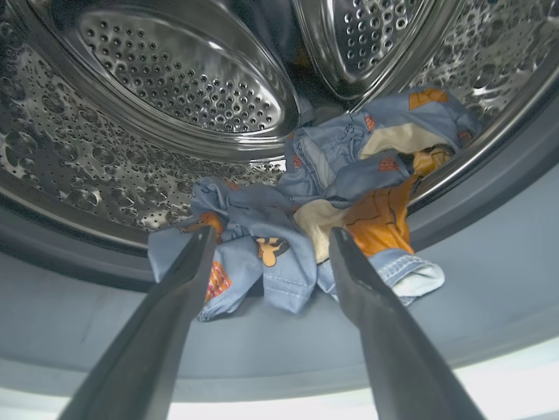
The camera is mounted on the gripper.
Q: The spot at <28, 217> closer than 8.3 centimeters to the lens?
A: No
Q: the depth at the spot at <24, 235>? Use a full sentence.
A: From where the picture was taken, the spot at <24, 235> is about 15.6 centimeters away.
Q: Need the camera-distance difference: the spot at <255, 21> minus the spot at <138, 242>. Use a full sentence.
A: The extra depth of the spot at <255, 21> over the spot at <138, 242> is 12.5 centimeters.
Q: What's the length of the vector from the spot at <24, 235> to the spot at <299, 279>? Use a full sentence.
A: distance from the spot at <24, 235> to the spot at <299, 279> is roughly 16.1 centimeters
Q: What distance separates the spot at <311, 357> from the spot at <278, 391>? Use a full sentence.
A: In the real scene, the spot at <311, 357> and the spot at <278, 391> are separated by 2.8 centimeters, point to point.
